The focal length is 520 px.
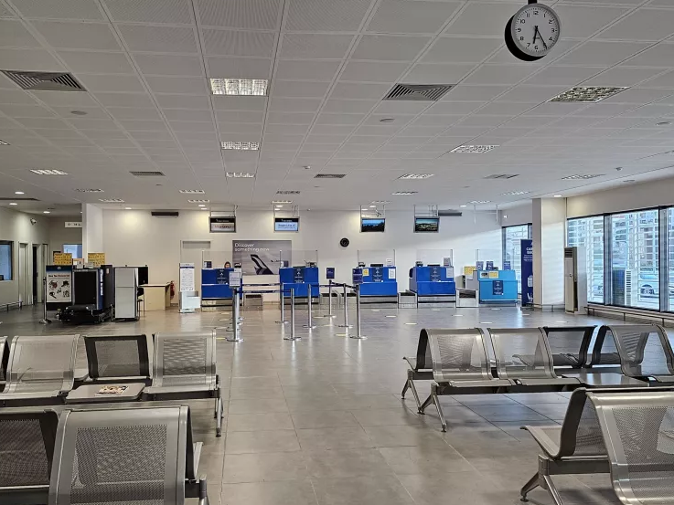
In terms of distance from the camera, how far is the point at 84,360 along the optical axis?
25.5 ft

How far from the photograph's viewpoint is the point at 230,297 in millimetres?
15298

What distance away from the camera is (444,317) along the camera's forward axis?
559 inches

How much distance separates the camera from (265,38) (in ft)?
13.2

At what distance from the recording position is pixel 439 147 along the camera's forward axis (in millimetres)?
8383

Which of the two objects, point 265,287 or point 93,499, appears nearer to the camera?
point 93,499

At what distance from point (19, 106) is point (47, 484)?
471cm

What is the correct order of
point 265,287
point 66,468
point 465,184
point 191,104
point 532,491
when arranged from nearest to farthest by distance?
point 66,468, point 532,491, point 191,104, point 465,184, point 265,287

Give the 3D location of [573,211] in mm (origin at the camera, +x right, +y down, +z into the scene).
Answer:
(7048, -1232, 16015)

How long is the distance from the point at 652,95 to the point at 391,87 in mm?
2894

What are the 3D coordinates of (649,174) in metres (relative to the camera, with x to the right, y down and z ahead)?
(6.88, -1.72, 11.94)

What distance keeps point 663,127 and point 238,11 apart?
6.37 m

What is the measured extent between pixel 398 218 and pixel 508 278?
4821 millimetres

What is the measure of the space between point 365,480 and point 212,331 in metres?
2.20

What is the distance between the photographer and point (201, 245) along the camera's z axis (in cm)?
1908

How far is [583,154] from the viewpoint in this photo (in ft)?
30.4

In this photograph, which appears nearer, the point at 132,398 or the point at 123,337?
the point at 132,398

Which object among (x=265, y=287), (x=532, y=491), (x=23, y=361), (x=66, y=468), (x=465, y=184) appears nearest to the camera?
(x=66, y=468)

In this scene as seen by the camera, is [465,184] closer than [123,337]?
No

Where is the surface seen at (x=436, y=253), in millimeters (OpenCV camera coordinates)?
(3885, 33, 20716)

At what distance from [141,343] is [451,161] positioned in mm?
6752

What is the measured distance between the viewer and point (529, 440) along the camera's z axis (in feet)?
14.5

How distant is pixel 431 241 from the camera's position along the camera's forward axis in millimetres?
20841
